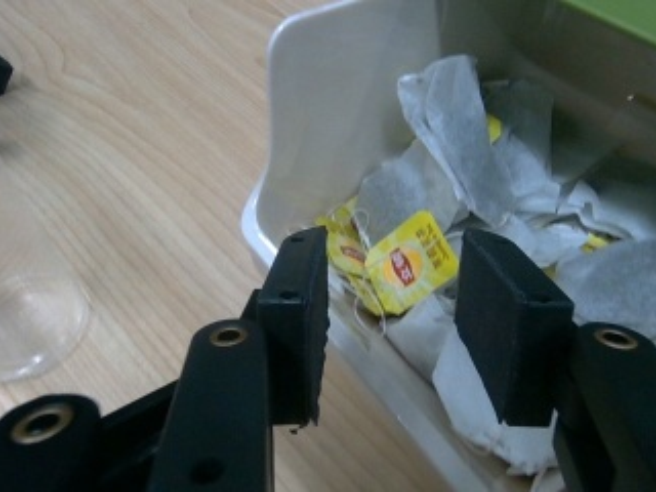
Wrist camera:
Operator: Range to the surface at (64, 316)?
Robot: 7.6 inches.
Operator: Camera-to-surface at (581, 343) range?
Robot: 2.5 inches.
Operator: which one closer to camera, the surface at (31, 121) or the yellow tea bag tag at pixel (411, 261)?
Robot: The yellow tea bag tag at pixel (411, 261).
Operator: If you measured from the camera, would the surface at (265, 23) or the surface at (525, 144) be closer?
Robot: The surface at (525, 144).
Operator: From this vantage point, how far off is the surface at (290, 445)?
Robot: 6.5 inches.
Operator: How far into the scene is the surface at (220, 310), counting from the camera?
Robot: 7.8 inches.
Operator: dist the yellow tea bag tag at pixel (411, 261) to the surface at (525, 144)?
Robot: 2.6 inches.
